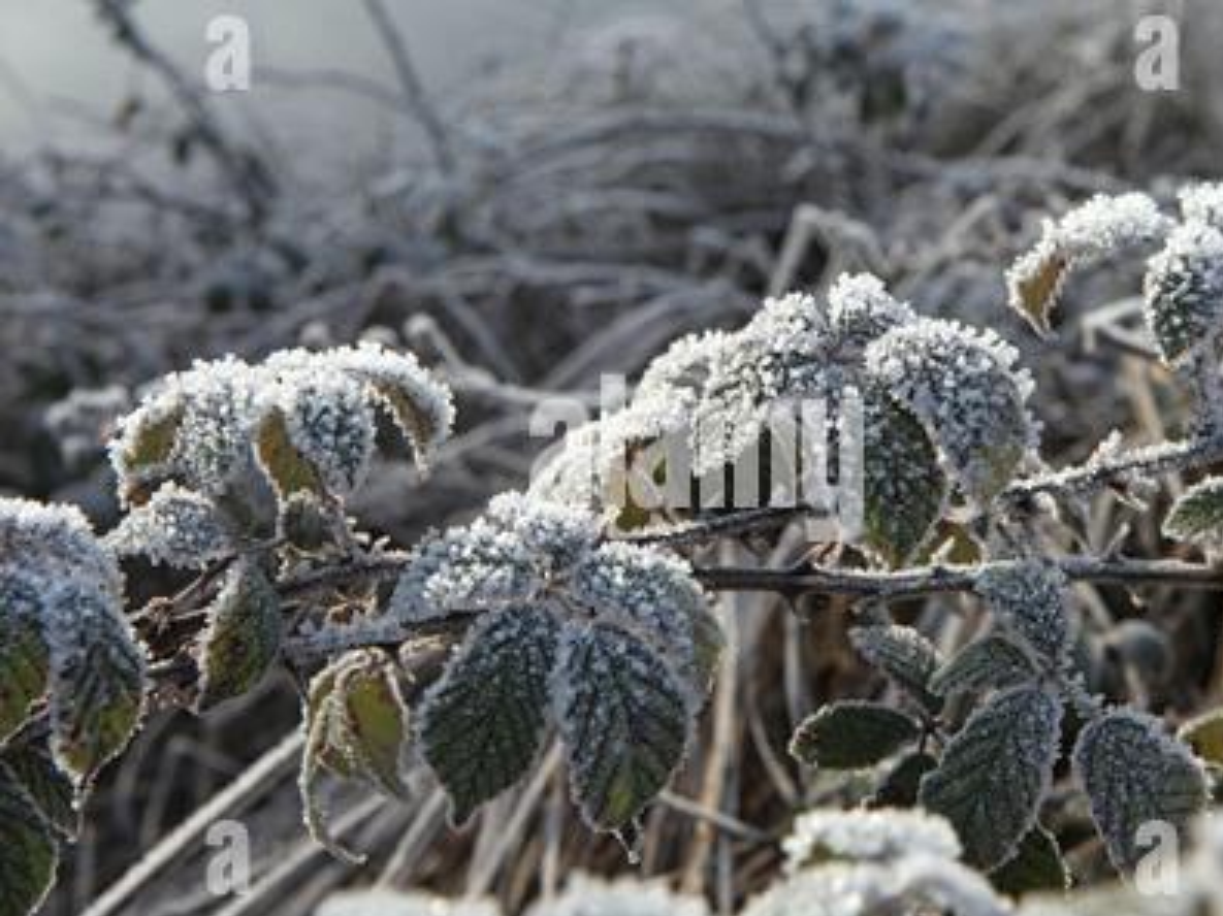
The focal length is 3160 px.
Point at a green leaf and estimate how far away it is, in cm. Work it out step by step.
Position in the image: (490, 707)
Opposite edges: (453, 821), (527, 608)
Size in pixels = sqrt((527 - 453)^2 + (821 - 608)^2) = 225 px
Physical size ≈ 5.0 cm
Distance from the camera = focal length * physical size / size in pixels = 3160 * 5.0 / 225 = 70.2 cm
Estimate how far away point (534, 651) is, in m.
0.705
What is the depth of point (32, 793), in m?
0.742
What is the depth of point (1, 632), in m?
0.695
